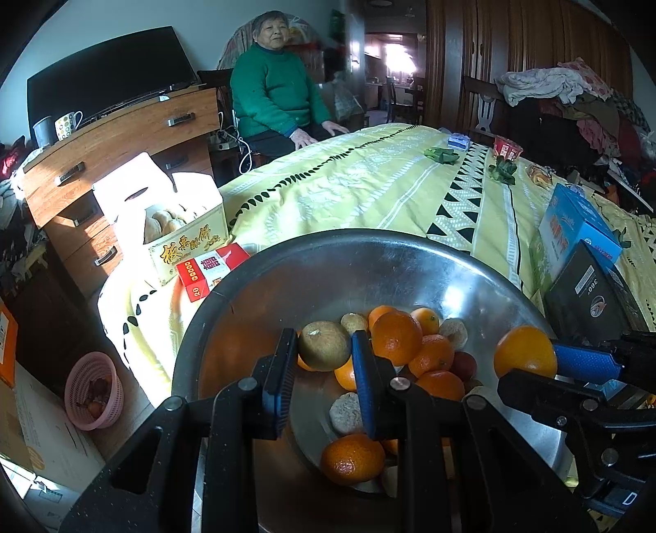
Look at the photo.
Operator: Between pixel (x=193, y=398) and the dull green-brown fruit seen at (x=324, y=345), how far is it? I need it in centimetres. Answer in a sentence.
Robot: The 3D distance between the dull green-brown fruit seen at (x=324, y=345) and pixel (x=193, y=398) comes to 7.7 centimetres.
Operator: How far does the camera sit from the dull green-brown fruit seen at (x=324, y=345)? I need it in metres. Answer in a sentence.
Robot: The range from the camera to the dull green-brown fruit seen at (x=324, y=345) is 0.109 metres.
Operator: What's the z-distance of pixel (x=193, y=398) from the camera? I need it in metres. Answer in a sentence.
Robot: The camera sees pixel (x=193, y=398) at a depth of 0.108 metres.
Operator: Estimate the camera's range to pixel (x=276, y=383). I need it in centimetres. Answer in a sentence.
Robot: In this image, the depth of pixel (x=276, y=383) is roughly 7.7 centimetres.
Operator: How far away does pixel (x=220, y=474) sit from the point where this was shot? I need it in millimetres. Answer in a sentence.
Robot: The z-distance from the camera to pixel (x=220, y=474) is 40 millimetres.
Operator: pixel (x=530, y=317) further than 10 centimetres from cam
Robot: Yes.
